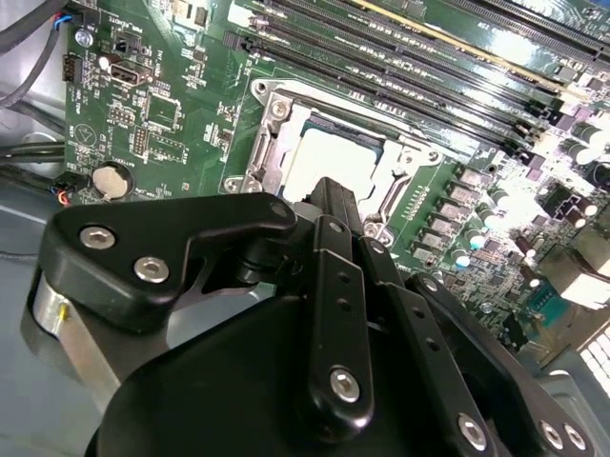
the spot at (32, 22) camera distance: 0.15 m.
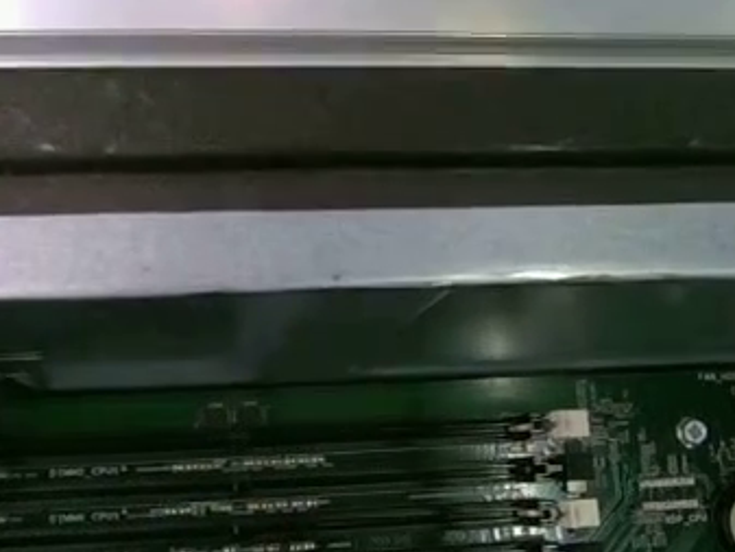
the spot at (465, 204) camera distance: 0.07 m.
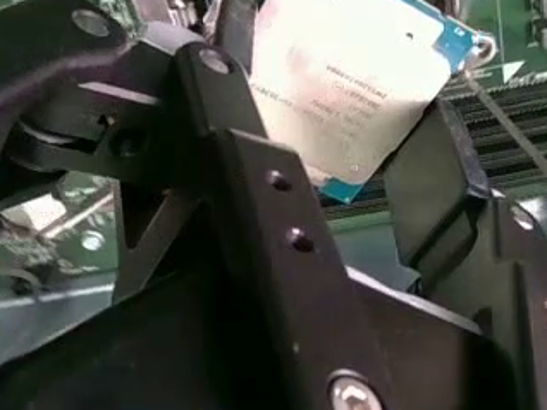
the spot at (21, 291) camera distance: 0.27 m.
